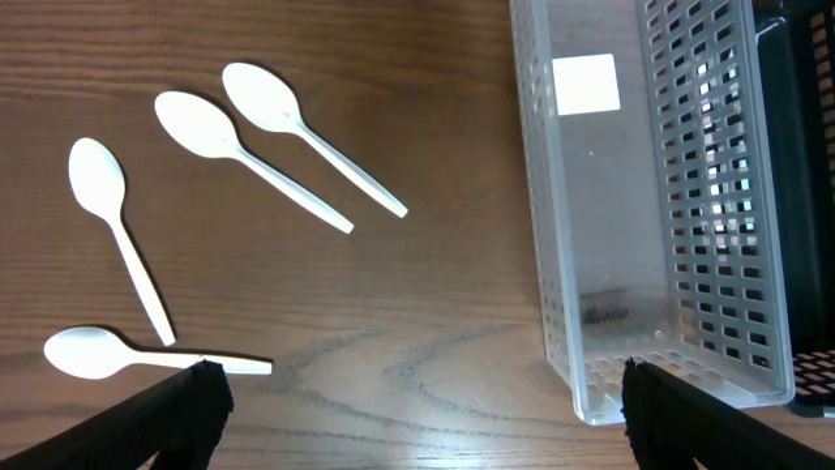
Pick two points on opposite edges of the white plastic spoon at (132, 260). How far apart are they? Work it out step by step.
Actual size ≈ 16.8 cm
Edge pixels: (78, 139), (169, 343)
Size in pixels = √((169 − 78)² + (343 − 139)²) = 223 px
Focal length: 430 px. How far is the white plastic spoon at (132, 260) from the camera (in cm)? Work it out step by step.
Depth = focal length × actual size / size in pixels = 430 × 16.8 / 223 = 32.4 cm
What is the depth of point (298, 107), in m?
0.32
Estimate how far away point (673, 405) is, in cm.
7.6
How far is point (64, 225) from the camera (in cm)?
31.4
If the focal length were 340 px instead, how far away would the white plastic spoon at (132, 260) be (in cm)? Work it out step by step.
Depth = focal length × actual size / size in pixels = 340 × 16.8 / 223 = 25.6 cm
